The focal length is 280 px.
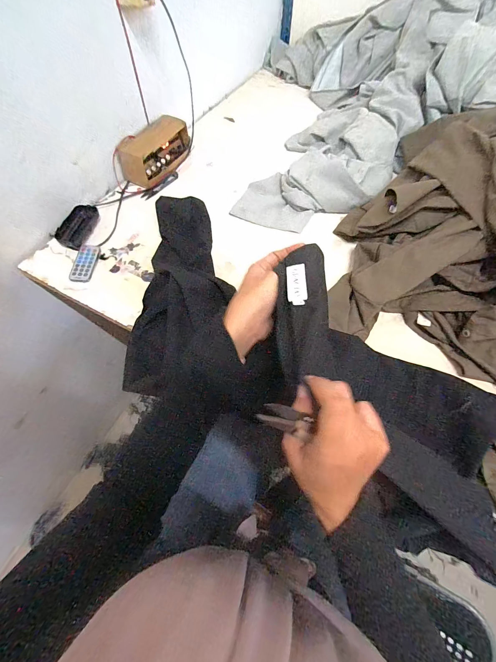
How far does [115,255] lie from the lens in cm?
57.3

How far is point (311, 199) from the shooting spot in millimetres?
616

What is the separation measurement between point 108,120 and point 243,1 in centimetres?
64.0

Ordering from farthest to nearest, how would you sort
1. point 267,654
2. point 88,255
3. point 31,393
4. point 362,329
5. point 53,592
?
point 31,393 → point 88,255 → point 362,329 → point 53,592 → point 267,654

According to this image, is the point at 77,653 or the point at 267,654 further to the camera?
the point at 267,654

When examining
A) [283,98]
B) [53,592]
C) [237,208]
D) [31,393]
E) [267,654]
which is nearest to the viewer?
[267,654]

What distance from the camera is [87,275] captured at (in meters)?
0.549

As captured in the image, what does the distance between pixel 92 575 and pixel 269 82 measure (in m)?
1.239

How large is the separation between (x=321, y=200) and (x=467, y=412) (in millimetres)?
484

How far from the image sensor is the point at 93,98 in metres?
0.550

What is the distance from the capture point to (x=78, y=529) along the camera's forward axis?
0.912ft

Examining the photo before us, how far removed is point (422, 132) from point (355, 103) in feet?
0.752

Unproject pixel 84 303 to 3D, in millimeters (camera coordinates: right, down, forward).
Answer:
(-306, -51, 527)

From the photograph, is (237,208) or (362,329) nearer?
(362,329)

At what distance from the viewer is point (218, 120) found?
0.832 metres

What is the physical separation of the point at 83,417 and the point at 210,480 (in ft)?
1.979

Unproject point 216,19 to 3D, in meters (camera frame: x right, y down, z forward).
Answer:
(-0.086, -0.862, 0.776)

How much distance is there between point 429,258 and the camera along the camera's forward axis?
46.6 cm

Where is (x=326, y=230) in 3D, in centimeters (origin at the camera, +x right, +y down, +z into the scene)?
(17.1, -21.8, 61.1)

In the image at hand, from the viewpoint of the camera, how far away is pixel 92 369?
85.9 centimetres

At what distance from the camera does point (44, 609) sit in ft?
0.773

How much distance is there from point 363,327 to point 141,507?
421 millimetres
